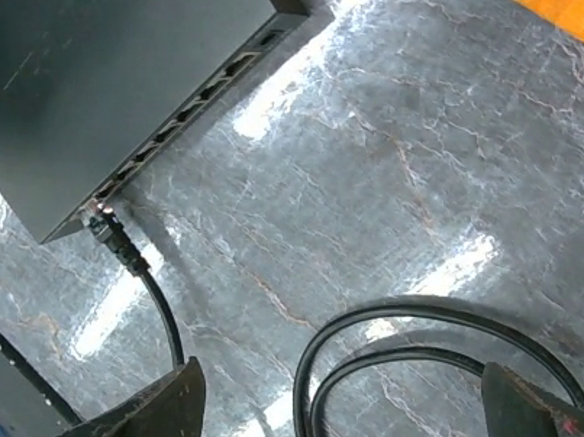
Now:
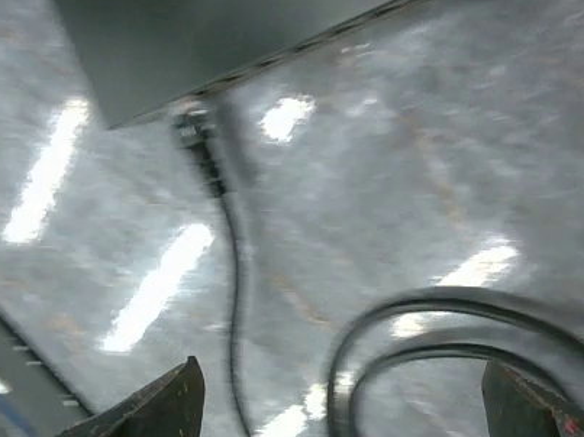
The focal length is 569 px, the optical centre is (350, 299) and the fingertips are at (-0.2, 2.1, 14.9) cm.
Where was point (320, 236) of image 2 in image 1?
[302, 240]
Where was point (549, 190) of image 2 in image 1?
[517, 200]
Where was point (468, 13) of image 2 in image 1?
[442, 36]
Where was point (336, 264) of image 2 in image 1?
[317, 266]
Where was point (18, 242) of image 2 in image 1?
out of view
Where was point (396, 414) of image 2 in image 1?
[370, 409]
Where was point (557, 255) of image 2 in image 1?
[522, 259]
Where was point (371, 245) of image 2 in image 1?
[351, 249]
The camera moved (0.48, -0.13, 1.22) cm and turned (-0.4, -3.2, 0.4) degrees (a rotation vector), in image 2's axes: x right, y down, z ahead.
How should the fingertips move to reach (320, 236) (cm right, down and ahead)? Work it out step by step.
Match in image 1: (302, 240)
Lens distortion: small
Without the rotation = (302, 240) rotated by (0.4, 3.2, -0.4) degrees = (333, 236)
Disparity in x = 333 - 320 = 13 px
Pixels from centre = 333 - 350 = -17 px
Depth = (focal length * move right - pixels from centre * move ahead) / disparity = (569 * 0.48 - (-17) * 1.22) / 13 = (273.12 - (-20.74)) / 13 = 293.86 / 13 = 22.6 cm
Right of the camera = (x - centre x) * depth / focal length = (320 - 350) * 22.6 / 569 = -1.2 cm
Down from the camera = (y - centre y) * depth / focal length = (236 - 299) * 22.6 / 569 = -2.5 cm
Offset = (right, down, depth) - fingertips = (-1.2, -2.5, 22.6) - (-0.2, 2.1, 14.9) = (-1.0, -4.6, 7.7) cm
Is that point where the fingertips would close? no
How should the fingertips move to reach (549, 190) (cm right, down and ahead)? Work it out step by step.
Match in image 1: (517, 200)
Lens distortion: small
Without the rotation = (517, 200) rotated by (0.4, 3.2, -0.4) degrees = (552, 193)
Disparity in x = 552 - 549 = 3 px, too small to triangulate
Depth ~ 18.3 cm
Right of the camera = (x - centre x) * depth / focal length = (549 - 350) * 18.3 / 569 = 6.4 cm
Down from the camera = (y - centre y) * depth / focal length = (190 - 299) * 18.3 / 569 = -3.5 cm
Offset = (right, down, depth) - fingertips = (6.4, -3.5, 18.3) - (-0.2, 2.1, 14.9) = (6.6, -5.6, 3.4) cm
Is that point where the fingertips would close? no
